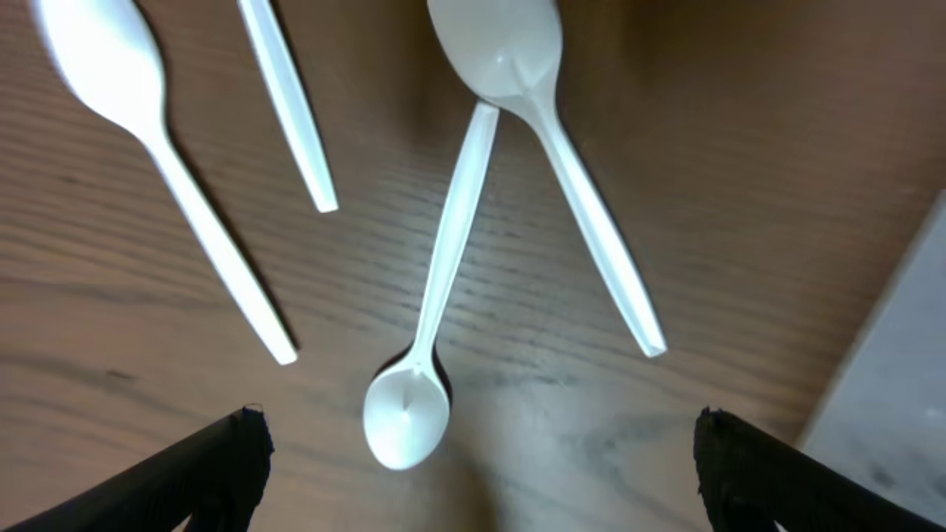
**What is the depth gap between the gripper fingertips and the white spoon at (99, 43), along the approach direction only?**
11.1 cm

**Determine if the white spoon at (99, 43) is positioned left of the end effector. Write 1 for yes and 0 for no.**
1

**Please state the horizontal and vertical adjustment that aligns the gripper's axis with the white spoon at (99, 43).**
left by 13.0 cm / up by 6.9 cm

